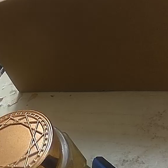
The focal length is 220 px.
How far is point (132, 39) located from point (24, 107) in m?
0.143

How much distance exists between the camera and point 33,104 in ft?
0.805

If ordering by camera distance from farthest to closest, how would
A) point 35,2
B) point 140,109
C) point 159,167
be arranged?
point 140,109 → point 35,2 → point 159,167

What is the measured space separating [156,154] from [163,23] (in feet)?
0.333

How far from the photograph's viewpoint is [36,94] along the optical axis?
0.256 metres

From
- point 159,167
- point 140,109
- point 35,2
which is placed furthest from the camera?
point 140,109

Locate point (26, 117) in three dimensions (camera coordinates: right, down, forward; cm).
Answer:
(-3.0, 1.7, 11.2)

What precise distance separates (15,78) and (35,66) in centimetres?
3.6

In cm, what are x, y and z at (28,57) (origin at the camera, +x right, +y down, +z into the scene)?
(-5.6, -2.8, 22.1)

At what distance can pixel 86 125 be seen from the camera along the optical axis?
0.202m

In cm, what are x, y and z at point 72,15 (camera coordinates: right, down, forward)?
(-0.8, -5.8, 17.8)

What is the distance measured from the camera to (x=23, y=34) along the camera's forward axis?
20.2cm

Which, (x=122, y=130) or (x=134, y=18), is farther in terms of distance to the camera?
(x=122, y=130)

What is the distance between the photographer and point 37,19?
0.187 meters

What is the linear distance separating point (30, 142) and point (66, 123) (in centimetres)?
11.2

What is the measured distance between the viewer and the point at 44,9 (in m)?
0.179

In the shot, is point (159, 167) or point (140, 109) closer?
point (159, 167)

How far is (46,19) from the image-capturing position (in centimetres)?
18.6

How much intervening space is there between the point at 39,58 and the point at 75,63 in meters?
0.037

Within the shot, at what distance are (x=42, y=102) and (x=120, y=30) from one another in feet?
0.395

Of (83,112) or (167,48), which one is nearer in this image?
(167,48)

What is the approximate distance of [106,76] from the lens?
0.705 feet

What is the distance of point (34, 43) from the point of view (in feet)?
0.677
